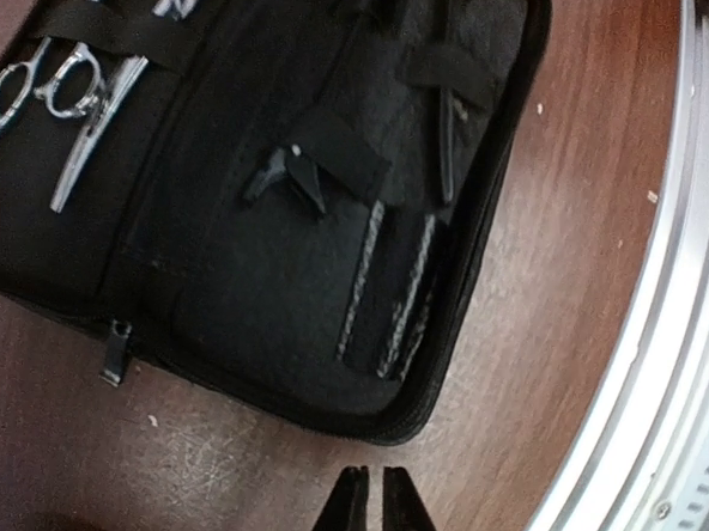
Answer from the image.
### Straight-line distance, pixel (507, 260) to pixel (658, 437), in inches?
4.7 inches

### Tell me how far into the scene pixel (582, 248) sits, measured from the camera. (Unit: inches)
5.7 inches

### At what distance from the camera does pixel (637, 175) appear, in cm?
14.8 centimeters

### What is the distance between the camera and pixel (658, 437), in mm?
140 millimeters

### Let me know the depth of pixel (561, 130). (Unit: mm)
146 millimeters

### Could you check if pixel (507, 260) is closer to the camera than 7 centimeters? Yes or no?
no

